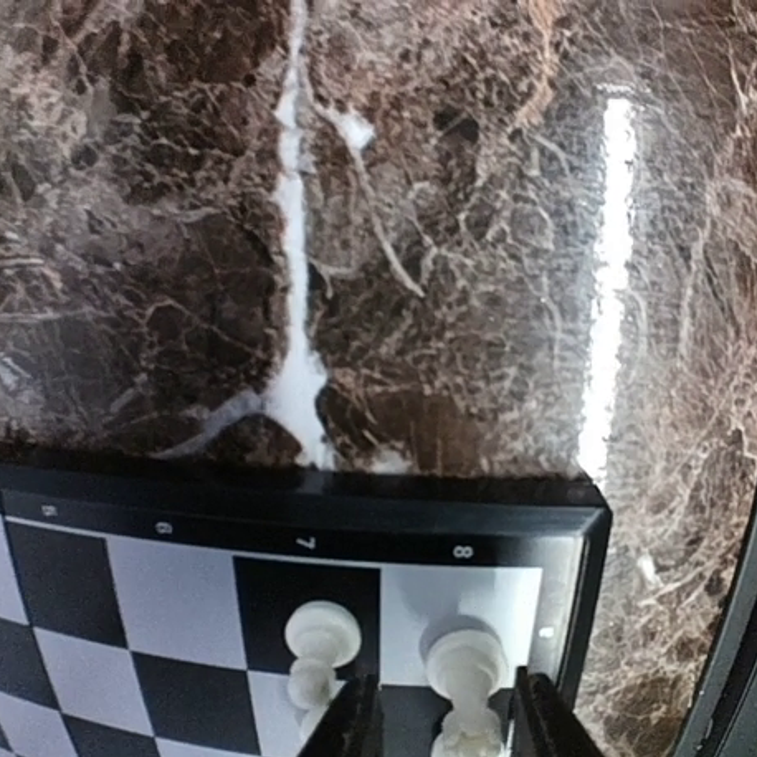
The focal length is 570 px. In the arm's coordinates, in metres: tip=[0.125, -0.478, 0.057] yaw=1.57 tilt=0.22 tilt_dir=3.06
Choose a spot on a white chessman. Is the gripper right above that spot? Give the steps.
White chessman: at (468, 670)
Going straight down, the gripper lands at: (445, 635)
Offset right in the picture: about 0.004 m
Offset up in the picture: about -0.006 m
Picture right, in the arm's axes = (cos(yaw), sin(yaw)) = (cos(1.57), sin(1.57)) = (0.001, 1.000)
Picture up, in the arm's axes = (-sin(yaw), cos(yaw)) = (-1.000, 0.001)
Move = offset right * picture right + offset up * picture up = 0.004 * (0.001, 1.000) + (-0.006) * (-1.000, 0.001) = (0.006, 0.004) m
Target = tip + move = (0.125, -0.478) + (0.006, 0.004) = (0.131, -0.474) m
Length of the move = sqrt(0.006^2 + 0.004^2) = 0.007 m
Lined up (within 0.02 m)? 0.007 < 0.02, so yes
